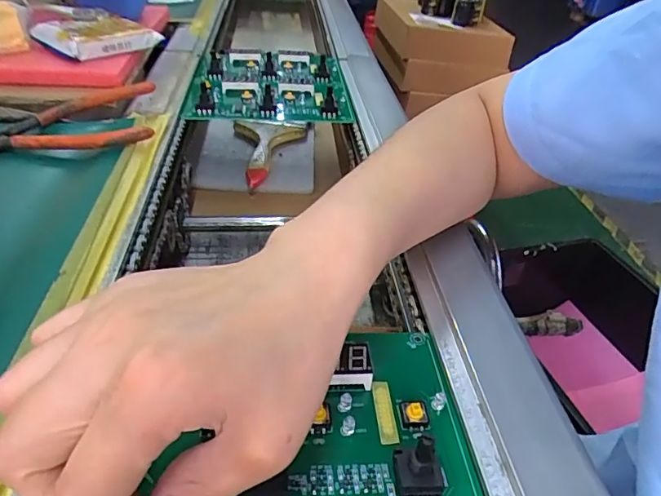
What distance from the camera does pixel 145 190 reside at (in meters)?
0.362

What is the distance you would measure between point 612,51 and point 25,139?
1.297 ft

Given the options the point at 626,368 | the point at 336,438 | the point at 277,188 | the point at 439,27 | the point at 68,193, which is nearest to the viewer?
the point at 336,438

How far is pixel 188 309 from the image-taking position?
0.517 ft

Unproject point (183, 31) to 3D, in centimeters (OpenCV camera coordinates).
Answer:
(-21.2, -31.2, 72.1)

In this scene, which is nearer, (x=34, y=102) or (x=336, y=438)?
(x=336, y=438)

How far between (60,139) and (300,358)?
31.6cm

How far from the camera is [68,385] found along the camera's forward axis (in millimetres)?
146

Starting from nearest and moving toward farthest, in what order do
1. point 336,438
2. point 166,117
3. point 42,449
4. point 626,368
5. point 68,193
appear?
point 42,449 < point 336,438 < point 68,193 < point 166,117 < point 626,368

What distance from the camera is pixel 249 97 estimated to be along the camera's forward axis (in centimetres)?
52.2

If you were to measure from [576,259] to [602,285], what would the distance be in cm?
16.2

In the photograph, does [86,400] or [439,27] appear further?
[439,27]

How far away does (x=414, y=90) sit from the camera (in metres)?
1.135

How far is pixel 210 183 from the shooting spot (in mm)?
571

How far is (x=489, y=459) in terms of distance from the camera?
0.678ft

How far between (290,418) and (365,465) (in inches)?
2.55

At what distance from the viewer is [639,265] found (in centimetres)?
168.1

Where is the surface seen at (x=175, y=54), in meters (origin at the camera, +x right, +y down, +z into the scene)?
(-0.191, -0.239, 0.617)

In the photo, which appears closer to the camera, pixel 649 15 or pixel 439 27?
pixel 649 15

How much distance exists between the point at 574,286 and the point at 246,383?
1.387 metres

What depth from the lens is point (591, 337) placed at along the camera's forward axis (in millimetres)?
1308

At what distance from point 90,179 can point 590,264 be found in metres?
1.282

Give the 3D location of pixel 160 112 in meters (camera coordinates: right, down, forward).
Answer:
(-0.156, -0.124, 0.459)
